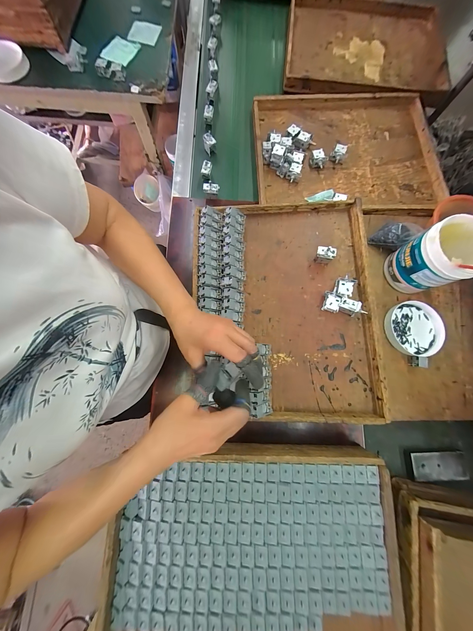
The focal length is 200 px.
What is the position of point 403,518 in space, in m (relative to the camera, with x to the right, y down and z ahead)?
(0.316, 0.383, 0.381)

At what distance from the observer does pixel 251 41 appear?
0.770 m

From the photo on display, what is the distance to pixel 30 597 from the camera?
699mm

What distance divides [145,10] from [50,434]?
122.8 cm

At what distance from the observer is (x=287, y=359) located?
1.490 ft

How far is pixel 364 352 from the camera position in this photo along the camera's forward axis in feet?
1.443

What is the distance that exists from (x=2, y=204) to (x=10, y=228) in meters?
0.017

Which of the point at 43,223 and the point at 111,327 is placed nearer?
the point at 43,223

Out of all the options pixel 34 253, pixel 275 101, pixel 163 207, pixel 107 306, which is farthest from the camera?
pixel 163 207

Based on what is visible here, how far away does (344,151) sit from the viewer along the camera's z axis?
0.547m

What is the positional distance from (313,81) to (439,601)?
1167 mm

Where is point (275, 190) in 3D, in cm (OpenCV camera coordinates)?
(10.8, -34.3, 55.7)

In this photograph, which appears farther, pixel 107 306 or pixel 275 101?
pixel 275 101

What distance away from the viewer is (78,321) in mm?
200

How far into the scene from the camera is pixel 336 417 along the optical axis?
399 millimetres

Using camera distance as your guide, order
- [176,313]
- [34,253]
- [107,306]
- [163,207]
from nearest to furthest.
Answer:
[34,253] < [107,306] < [176,313] < [163,207]

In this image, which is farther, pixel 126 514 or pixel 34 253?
pixel 126 514

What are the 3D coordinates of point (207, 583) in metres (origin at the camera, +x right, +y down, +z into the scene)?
(-0.049, 0.454, 0.343)

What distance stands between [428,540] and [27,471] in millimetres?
599

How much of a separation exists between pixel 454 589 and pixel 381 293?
53.3cm

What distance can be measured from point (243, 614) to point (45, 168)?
2.235 ft

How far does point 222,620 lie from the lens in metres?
0.333

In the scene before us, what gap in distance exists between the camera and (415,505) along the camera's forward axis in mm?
371
